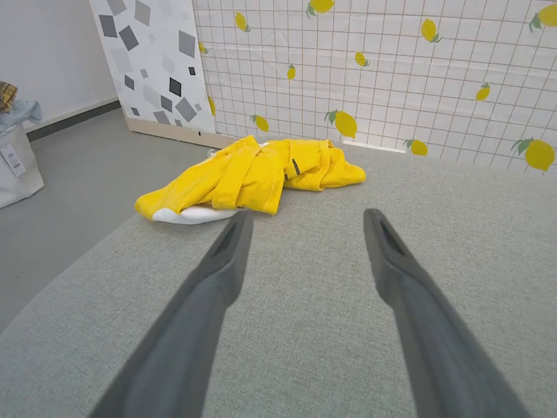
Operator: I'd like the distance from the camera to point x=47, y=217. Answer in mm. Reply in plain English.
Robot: Looking through the camera, point x=47, y=217 is about 960 millimetres away.
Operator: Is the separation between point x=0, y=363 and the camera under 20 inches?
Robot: yes
